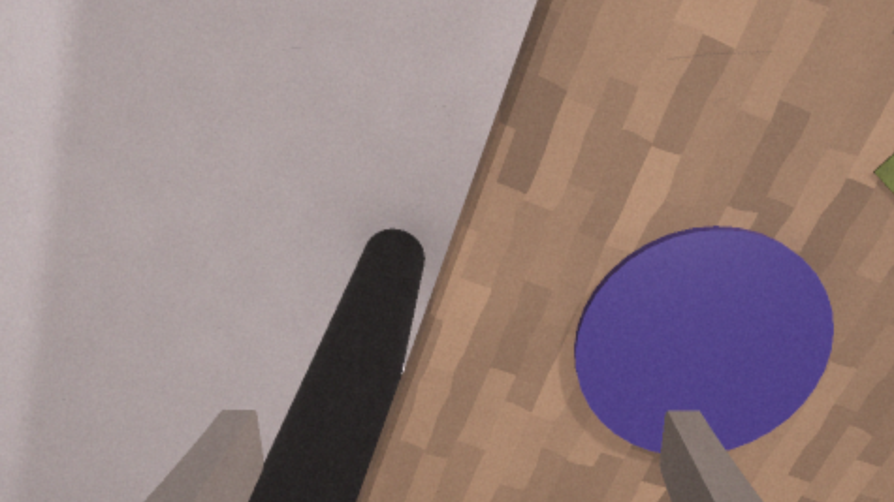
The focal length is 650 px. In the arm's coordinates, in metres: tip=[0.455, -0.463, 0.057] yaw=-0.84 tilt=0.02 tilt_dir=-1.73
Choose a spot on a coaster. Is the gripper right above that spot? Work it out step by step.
Coaster: at (704, 335)
Spot straight below the gripper: (468, 235)
Offset right in the image ≈ 0.080 m
Offset up in the image ≈ -0.034 m
Image right, in the arm's axes = (cos(yaw), sin(yaw)) = (cos(-0.84), sin(-0.84)) = (0.667, -0.745)
Image up, in the arm's axes = (-sin(yaw), cos(yaw)) = (0.745, 0.667)
Move = offset right × image right + offset up × image up = 0.080 × (0.667, -0.745) + (-0.034) × (0.745, 0.667) = (0.028, -0.082) m
New position = tip + move = (0.455, -0.463) + (0.028, -0.082) = (0.483, -0.545) m
Length of the move = √(0.028² + (-0.082)²) = 0.087 m
Lined up (within 0.02 m)? 0.087 ≥ 0.02, so no
